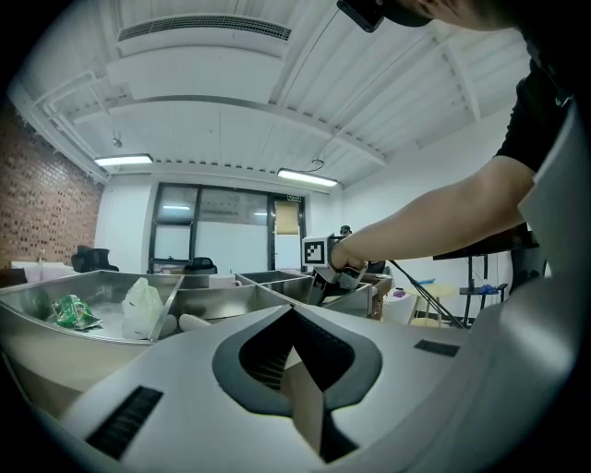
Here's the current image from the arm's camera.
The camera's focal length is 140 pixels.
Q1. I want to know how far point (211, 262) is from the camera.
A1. about 186.6cm

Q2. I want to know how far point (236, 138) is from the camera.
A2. about 185.2cm

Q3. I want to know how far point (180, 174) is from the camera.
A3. about 216.8cm

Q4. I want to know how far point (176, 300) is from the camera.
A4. about 24.2cm

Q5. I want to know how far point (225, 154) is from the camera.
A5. about 219.7cm

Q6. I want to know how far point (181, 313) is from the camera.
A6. about 25.5cm

